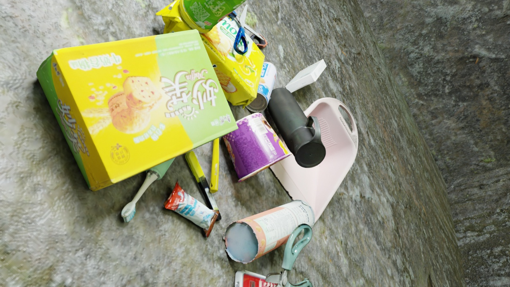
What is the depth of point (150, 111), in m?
0.443
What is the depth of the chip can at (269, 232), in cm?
66.5
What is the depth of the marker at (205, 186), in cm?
59.3
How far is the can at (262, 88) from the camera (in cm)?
82.8
